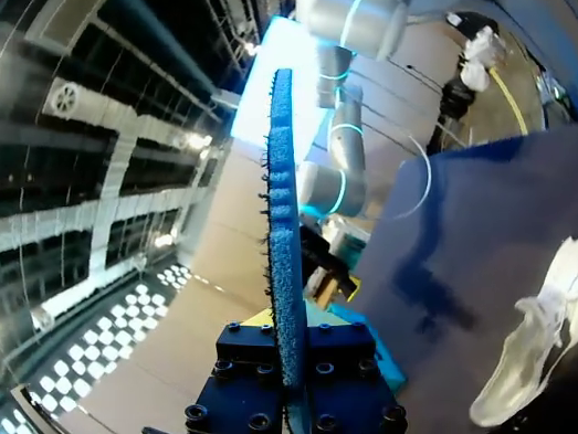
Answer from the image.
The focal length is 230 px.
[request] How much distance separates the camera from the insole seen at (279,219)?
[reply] It's about 0.2ft away.
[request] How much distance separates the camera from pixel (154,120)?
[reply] It's about 14.0ft away.
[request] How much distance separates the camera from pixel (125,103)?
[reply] It's about 11.1ft away.
